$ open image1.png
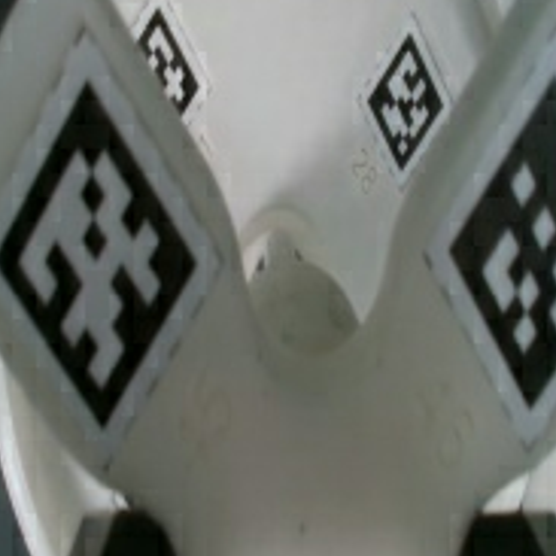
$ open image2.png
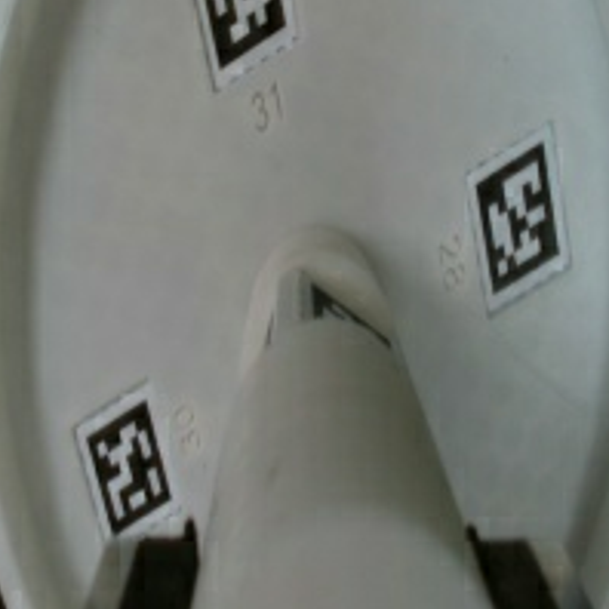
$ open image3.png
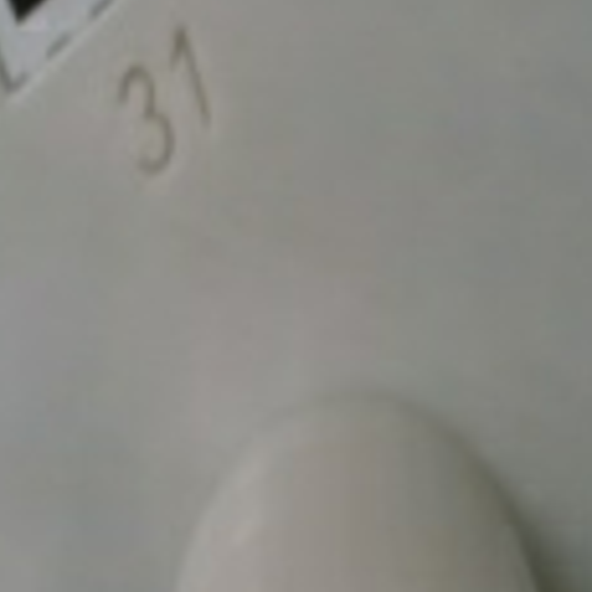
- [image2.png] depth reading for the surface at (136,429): 0.15m.
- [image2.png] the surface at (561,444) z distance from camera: 0.15m.
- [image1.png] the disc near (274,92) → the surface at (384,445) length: 0.12m.
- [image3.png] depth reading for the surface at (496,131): 0.08m.
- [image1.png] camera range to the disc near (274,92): 0.17m.
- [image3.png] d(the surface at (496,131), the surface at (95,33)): 0.04m.
